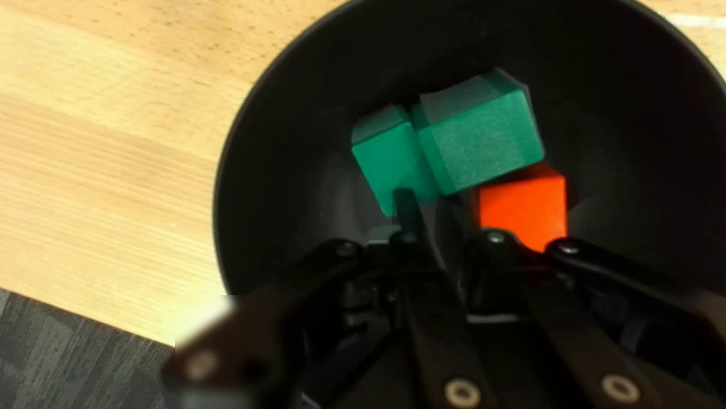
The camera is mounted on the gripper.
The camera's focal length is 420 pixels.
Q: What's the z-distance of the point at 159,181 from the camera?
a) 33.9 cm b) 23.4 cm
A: b)
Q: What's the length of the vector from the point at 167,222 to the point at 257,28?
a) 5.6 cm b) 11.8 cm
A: b)
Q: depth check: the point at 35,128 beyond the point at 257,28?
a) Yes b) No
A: a)
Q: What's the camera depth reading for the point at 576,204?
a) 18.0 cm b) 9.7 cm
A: a)
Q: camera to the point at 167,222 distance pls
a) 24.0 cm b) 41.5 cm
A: a)
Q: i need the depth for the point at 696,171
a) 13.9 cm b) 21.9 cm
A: a)
